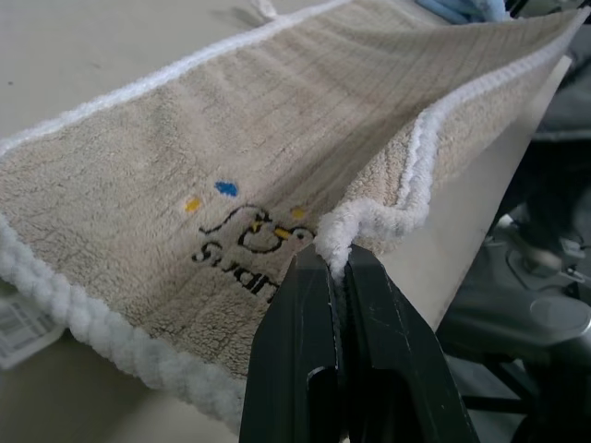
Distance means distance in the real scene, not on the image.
Measure the straight-line distance from point (452, 297) to point (304, 154). 106 millimeters
Does the camera see point (220, 261) from a shorter distance than point (304, 154)? (yes/no) Yes
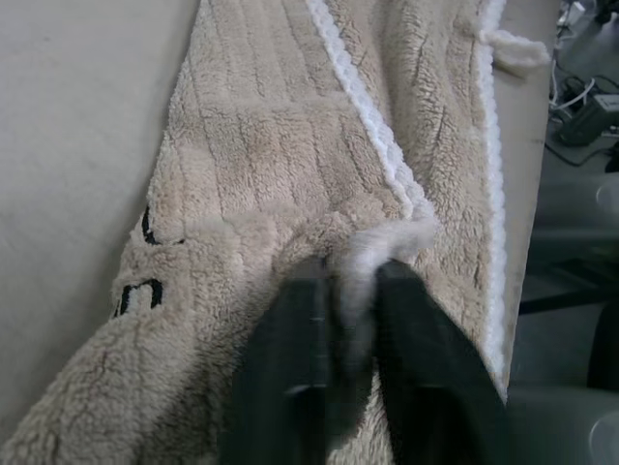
Measure the straight-line distance from point (371, 256) to point (39, 93). 127 millimeters
Does the camera see point (371, 256) from a shorter distance than point (265, 341)? (yes/no) No
